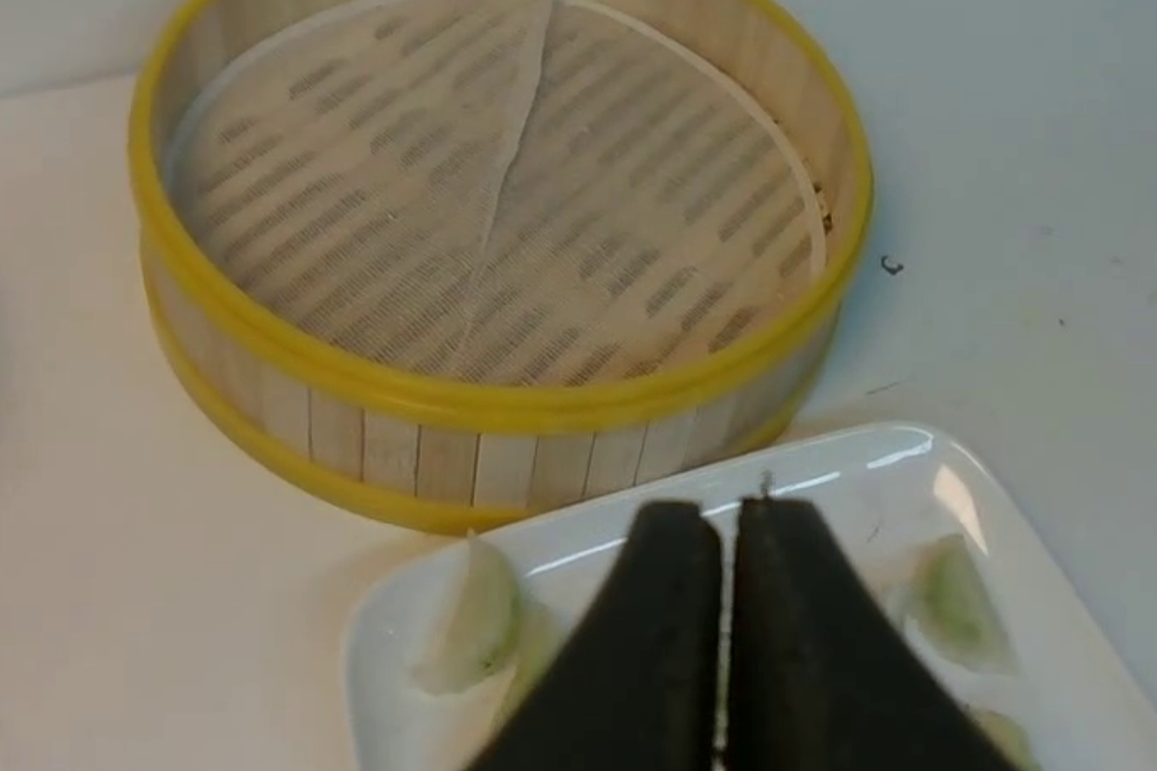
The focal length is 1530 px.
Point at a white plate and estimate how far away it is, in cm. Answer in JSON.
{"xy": [900, 488], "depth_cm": 53.0}
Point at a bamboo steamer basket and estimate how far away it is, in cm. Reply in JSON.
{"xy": [448, 451], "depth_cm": 46.9}
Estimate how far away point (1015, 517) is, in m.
0.523
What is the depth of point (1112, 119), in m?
0.713
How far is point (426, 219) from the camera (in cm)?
55.3
